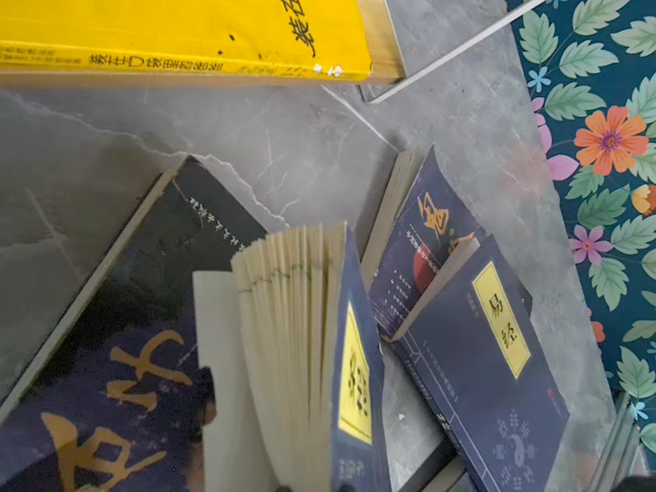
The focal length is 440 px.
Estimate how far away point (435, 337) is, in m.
0.310
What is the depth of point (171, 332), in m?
0.189
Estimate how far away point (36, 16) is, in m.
0.145
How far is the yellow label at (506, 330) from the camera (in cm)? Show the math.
Actual span ≈ 9.0 cm
Edges: (481, 270), (522, 369)
Apparent span = sqrt((522 - 481)^2 + (369 - 270)^2) = 107 px
Distance from the camera = focal length * actual span / apparent span = 440 * 9.0 / 107 = 37.0 cm
